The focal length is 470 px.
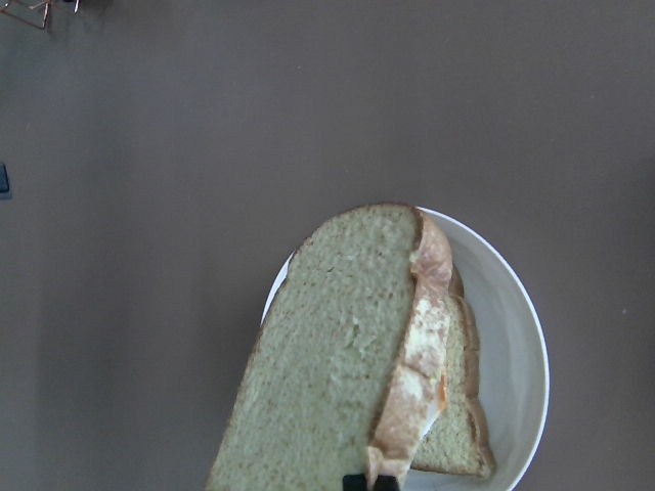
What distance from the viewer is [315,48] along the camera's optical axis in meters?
0.39

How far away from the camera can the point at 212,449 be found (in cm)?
41.5

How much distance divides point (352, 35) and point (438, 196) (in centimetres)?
15.4

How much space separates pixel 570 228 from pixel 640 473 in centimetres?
13.2

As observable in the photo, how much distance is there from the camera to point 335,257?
0.20m

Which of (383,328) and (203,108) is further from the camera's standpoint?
(203,108)

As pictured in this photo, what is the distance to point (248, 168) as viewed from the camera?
0.42 metres

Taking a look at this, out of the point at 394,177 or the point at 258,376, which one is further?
the point at 394,177

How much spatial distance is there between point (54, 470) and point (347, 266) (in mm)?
559

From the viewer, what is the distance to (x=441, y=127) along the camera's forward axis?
1.057 ft

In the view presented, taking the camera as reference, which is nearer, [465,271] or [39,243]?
[465,271]

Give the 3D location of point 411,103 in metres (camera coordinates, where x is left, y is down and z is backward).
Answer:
(-0.059, -0.100, -0.337)

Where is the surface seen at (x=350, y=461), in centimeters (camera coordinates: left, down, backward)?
(-0.7, 7.0, -15.2)

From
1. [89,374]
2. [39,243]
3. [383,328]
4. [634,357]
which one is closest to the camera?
[383,328]

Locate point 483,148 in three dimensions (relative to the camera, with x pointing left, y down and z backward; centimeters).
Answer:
(-9.9, -6.1, -30.4)

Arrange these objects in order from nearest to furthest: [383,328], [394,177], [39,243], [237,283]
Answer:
1. [383,328]
2. [394,177]
3. [237,283]
4. [39,243]

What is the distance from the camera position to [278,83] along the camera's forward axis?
0.41m

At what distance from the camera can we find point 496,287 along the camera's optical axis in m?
0.28

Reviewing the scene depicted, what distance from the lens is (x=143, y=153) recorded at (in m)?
0.52

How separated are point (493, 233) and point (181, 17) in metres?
0.41

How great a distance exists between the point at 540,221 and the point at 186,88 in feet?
1.22

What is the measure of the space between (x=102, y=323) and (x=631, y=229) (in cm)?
51.0

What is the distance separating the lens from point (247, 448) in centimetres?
19.3
